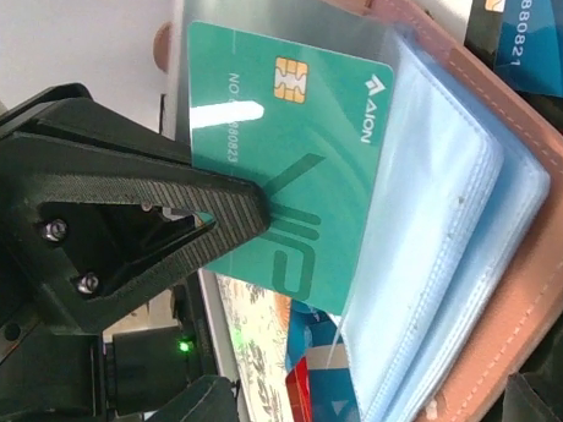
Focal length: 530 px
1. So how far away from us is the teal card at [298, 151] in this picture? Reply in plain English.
Somewhere near 14.5cm.
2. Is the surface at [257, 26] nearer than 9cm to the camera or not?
no
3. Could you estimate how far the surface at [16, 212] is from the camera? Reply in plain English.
16.3cm, roughly.
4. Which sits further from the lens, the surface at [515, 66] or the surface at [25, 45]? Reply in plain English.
the surface at [25, 45]
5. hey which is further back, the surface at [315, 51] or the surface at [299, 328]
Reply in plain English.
The more distant is the surface at [299, 328].
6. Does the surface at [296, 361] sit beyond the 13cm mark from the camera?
yes
